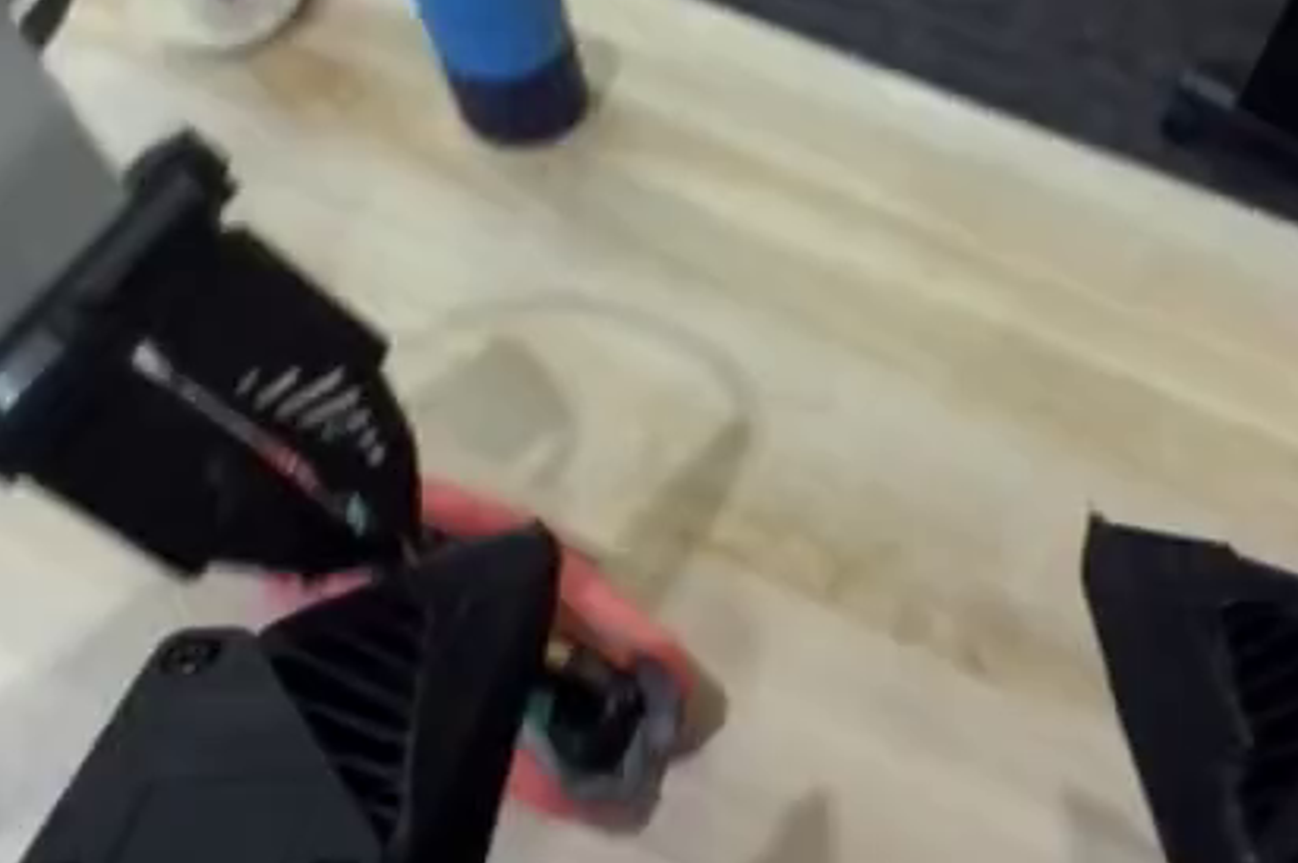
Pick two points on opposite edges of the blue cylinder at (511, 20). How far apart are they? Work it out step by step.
True span ≈ 6.8 cm
Opposite edges: (432, 38), (565, 9)
Span in the image = √((565 - 432)² + (38 - 9)²) = 136 px
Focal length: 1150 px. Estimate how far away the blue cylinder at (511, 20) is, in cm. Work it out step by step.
Distance from the camera = focal length × true span / span in the image = 1150 × 6.8 / 136 = 57.5 cm
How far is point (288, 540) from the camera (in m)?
0.337
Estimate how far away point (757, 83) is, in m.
0.674
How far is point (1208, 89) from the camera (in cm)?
166.1
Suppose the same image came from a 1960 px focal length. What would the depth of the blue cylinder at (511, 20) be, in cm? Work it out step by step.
Distance from the camera = focal length × true span / span in the image = 1960 × 6.8 / 136 = 98.0 cm
